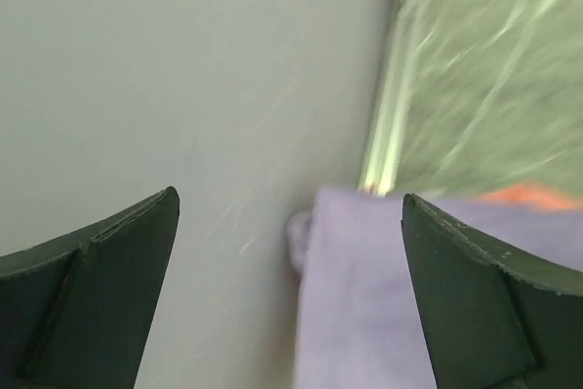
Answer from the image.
Input: What's the distance to the purple cloth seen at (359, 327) from the camera position? A rough figure will do. Answer in a sentence.
Output: Along the camera's viewing axis, the purple cloth is 31 centimetres out.
Input: Is the purple cloth on the gripper's right or left side? Answer in a sentence.
Output: With the gripper as reference, the purple cloth sits to the right.
